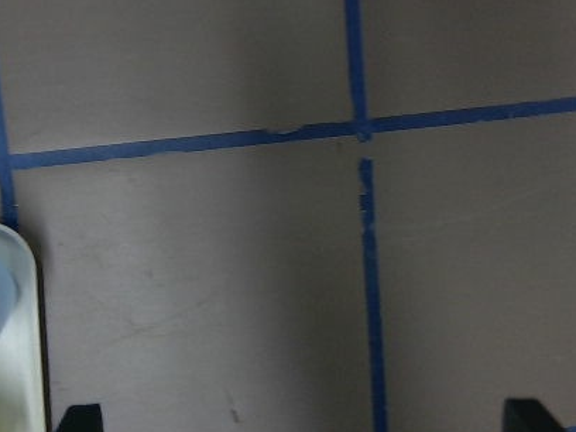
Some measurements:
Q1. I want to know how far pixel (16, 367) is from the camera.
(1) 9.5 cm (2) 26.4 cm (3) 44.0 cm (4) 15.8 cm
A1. (3) 44.0 cm

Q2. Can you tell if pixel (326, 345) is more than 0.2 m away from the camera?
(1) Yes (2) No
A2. (1) Yes

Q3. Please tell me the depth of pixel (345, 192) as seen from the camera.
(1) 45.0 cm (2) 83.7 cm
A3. (1) 45.0 cm

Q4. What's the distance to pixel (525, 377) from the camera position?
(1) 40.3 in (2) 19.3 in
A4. (2) 19.3 in

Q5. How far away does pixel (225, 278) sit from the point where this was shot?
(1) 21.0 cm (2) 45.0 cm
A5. (2) 45.0 cm

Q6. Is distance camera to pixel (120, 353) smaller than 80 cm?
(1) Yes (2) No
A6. (1) Yes

